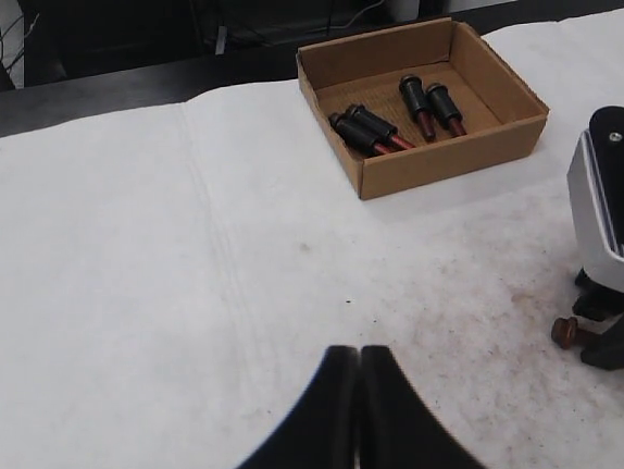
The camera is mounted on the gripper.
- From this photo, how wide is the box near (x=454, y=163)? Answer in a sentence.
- The span of the box near (x=454, y=163) from edge to edge is 16.8 cm.
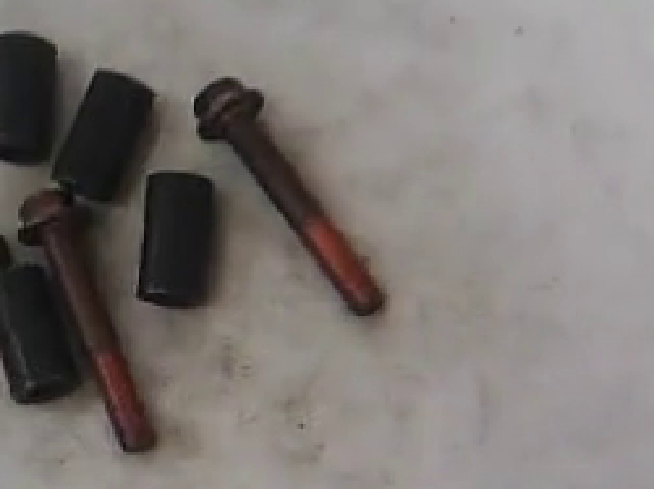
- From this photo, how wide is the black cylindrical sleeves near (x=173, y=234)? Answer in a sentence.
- The span of the black cylindrical sleeves near (x=173, y=234) from edge to edge is 2.1 cm.
